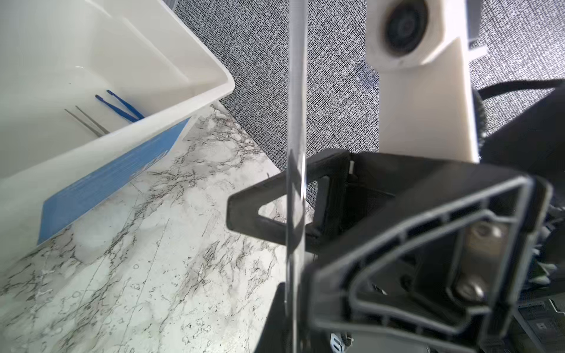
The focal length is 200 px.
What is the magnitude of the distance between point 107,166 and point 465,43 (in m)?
0.267

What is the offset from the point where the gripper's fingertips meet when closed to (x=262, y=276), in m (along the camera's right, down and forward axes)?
(-0.053, 0.118, 0.280)

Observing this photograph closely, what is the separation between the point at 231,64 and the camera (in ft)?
1.883

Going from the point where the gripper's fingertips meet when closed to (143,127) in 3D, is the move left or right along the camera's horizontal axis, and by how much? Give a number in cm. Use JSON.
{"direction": "left", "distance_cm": 12.1}

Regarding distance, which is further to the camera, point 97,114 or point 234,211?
point 97,114

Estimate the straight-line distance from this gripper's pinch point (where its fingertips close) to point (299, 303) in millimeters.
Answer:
46

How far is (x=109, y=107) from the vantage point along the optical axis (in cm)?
32.6

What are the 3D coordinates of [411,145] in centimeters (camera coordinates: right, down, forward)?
(6.7, -1.8, 11.0)

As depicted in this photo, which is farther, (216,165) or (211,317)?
(216,165)

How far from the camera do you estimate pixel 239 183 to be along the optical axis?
0.452 meters

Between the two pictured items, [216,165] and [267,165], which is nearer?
[216,165]

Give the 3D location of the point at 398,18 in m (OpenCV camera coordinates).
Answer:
(0.048, -0.068, 0.088)

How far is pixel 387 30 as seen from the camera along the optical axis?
92 mm

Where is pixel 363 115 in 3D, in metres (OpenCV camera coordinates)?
(0.194, -0.166, 0.532)

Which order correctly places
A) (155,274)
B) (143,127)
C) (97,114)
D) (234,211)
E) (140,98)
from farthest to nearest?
1. (140,98)
2. (97,114)
3. (155,274)
4. (143,127)
5. (234,211)

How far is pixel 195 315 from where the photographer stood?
26.9cm

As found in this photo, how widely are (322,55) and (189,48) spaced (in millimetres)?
330

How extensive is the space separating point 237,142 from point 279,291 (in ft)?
1.572

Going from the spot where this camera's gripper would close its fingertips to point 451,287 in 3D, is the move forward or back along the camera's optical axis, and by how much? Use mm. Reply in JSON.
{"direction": "back", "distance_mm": 19}

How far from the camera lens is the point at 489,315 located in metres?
0.076

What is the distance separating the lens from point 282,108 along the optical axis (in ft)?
1.925

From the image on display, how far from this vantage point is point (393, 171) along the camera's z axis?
0.102m

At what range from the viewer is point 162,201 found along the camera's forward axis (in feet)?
1.027

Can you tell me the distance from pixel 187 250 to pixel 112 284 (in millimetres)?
89

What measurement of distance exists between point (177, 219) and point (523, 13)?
0.725 m

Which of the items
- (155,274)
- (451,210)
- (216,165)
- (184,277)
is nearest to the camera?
(451,210)

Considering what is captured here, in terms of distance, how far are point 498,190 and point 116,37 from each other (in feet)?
1.503
